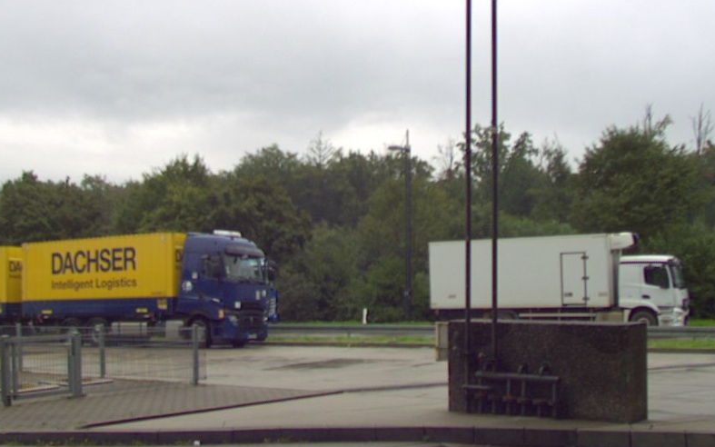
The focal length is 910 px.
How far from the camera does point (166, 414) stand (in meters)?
10.4

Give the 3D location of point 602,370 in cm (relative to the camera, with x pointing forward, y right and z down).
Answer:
(989, 260, 153)

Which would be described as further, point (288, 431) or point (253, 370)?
point (253, 370)

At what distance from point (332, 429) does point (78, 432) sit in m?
2.70

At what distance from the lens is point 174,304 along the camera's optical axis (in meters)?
31.1

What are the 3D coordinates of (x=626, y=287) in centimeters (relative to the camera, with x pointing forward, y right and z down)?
(3620, 1034, 245)

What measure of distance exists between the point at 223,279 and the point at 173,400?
59.2 ft

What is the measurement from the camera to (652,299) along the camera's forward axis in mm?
35807

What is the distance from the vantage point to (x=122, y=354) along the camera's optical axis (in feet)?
42.1

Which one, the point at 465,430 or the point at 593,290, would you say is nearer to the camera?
the point at 465,430

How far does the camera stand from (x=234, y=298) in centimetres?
3021

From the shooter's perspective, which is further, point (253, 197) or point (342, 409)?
point (253, 197)

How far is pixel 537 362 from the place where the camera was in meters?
10.3

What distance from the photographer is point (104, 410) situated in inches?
439

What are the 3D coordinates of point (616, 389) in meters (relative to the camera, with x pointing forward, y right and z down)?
(9.82, 2.72, 1.71)

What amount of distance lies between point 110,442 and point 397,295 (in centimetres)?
3842

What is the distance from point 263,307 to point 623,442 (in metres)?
23.2

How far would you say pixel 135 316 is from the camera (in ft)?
104

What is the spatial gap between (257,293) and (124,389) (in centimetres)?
1781

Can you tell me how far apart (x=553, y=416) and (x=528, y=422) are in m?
0.36

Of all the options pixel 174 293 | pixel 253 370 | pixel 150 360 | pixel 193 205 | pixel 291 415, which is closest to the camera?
pixel 291 415

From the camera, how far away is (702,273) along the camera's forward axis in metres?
42.4

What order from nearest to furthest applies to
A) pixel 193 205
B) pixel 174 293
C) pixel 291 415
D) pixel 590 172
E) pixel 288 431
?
1. pixel 288 431
2. pixel 291 415
3. pixel 174 293
4. pixel 590 172
5. pixel 193 205
